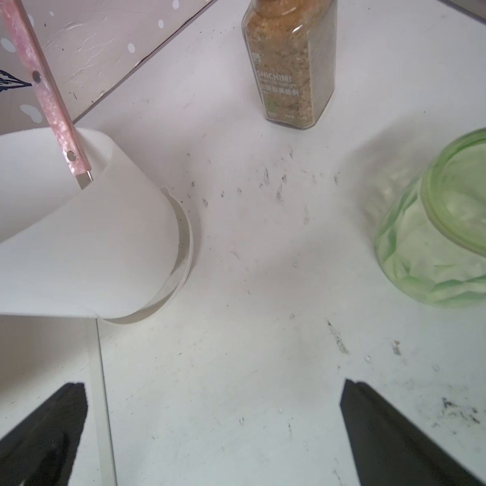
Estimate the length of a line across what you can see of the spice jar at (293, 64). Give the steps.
Actual size ≈ 6.4 cm
Endpoints: (252, 64), (335, 64)
Size in the image = 335 - 252 = 83 px
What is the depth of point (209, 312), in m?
0.221
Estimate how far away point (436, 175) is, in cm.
12.1
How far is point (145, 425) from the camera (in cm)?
21.2
